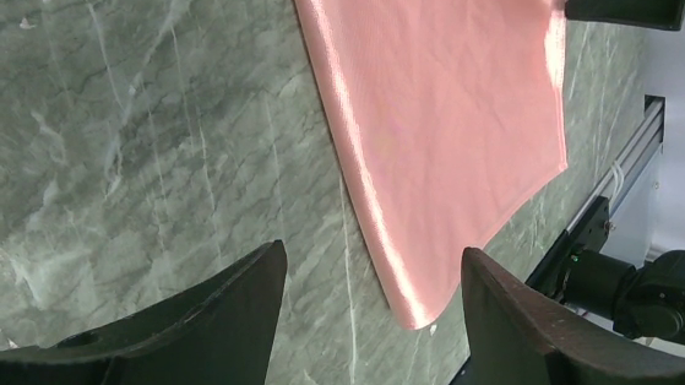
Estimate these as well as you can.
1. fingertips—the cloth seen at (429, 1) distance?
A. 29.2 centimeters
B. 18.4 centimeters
B. 18.4 centimeters
